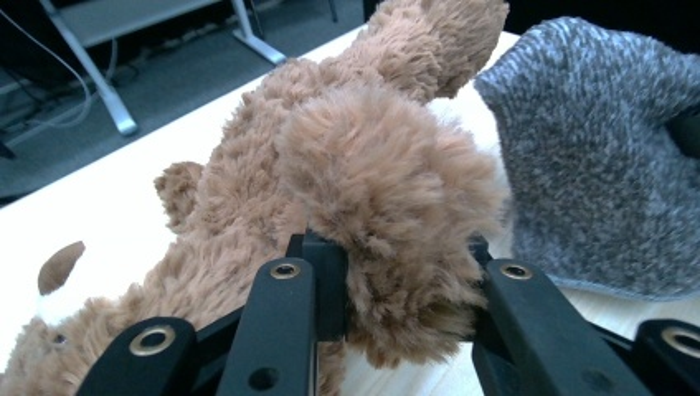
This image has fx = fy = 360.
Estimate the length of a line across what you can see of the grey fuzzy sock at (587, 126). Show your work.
True span ~ 13.4 cm
Edge pixels: (587, 23), (587, 287)
Span in the image = 287 - 23 = 264 px
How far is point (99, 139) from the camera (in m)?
1.487
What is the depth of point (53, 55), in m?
1.598
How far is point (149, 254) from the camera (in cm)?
26.2
